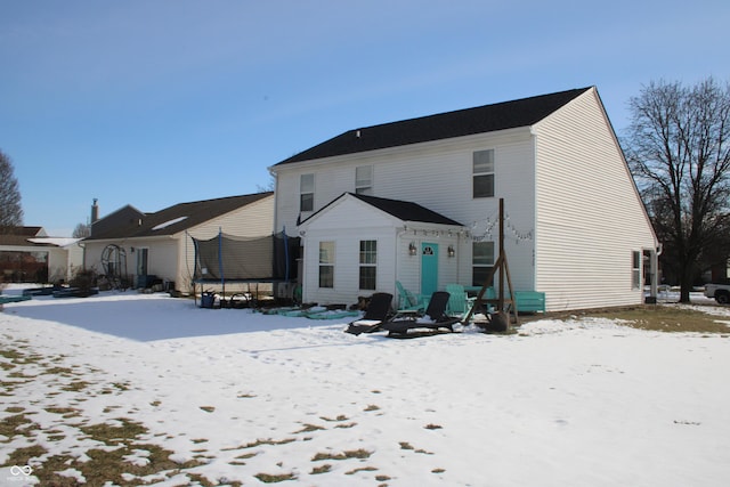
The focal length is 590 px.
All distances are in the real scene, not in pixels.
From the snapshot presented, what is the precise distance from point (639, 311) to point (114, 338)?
15.9m

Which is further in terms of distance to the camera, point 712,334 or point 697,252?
point 697,252

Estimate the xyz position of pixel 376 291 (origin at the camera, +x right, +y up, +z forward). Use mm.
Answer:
(334, -1337, 16328)

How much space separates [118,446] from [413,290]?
11.9 m

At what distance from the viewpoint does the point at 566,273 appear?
17547 millimetres

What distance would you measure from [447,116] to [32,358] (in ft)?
52.9

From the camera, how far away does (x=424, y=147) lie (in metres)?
18.2

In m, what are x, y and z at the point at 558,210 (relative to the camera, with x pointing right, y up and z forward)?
(5.68, 0.97, 17.20)

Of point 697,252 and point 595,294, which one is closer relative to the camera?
point 595,294

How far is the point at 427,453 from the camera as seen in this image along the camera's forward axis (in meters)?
4.69

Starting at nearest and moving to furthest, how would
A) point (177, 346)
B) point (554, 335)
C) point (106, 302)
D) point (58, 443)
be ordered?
point (58, 443) < point (177, 346) < point (554, 335) < point (106, 302)

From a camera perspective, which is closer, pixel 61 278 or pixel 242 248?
pixel 242 248

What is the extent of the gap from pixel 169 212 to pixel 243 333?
24809mm

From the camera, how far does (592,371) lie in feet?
27.3

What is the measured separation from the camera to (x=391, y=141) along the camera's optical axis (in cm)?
1992

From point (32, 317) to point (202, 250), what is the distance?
5.22 m

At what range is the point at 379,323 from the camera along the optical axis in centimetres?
1295

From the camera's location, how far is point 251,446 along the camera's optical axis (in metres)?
4.83

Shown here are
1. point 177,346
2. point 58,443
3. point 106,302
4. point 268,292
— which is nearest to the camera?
point 58,443

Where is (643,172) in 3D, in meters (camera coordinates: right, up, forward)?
(14.88, 3.77, 31.22)

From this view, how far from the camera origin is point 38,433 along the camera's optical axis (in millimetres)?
4977

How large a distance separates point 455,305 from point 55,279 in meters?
26.8

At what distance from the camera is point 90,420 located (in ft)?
17.9
